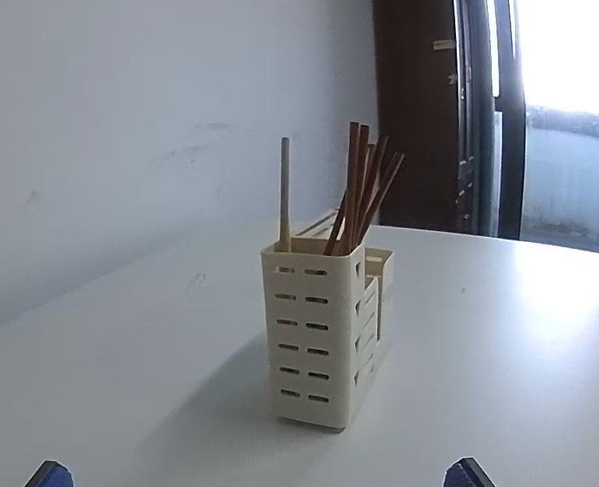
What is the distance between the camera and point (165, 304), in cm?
71.0 cm
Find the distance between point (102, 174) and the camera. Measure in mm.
942 mm
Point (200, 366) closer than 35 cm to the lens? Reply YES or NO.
NO
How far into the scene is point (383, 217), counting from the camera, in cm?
253.8 cm
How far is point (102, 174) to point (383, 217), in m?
1.811 m
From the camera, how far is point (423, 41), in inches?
85.6 in
